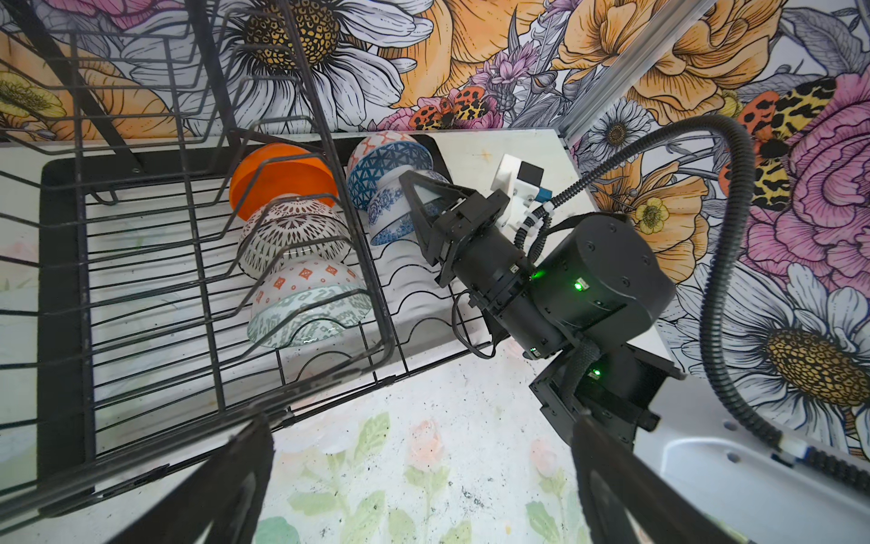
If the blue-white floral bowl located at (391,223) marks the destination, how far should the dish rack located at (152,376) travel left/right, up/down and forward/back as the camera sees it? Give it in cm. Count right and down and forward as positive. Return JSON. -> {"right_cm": 23.0, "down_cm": -14.6, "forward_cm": 4.1}
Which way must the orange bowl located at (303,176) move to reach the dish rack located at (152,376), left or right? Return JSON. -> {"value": "left"}
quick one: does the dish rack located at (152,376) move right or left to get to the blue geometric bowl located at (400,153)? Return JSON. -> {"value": "right"}
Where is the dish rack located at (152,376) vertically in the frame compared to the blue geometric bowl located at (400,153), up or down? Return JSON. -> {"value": "down"}
